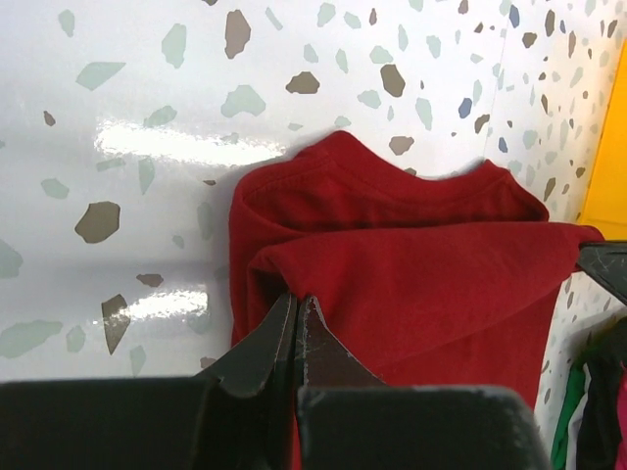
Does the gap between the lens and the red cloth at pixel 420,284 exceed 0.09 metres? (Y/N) Y.
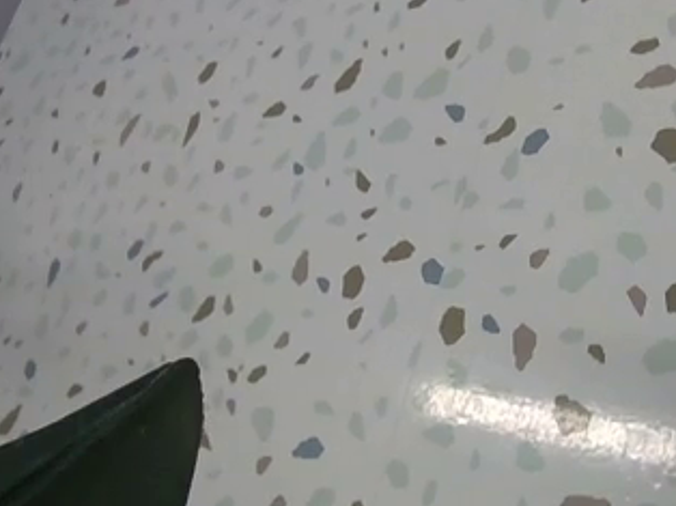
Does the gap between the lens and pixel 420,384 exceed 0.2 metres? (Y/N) Y.
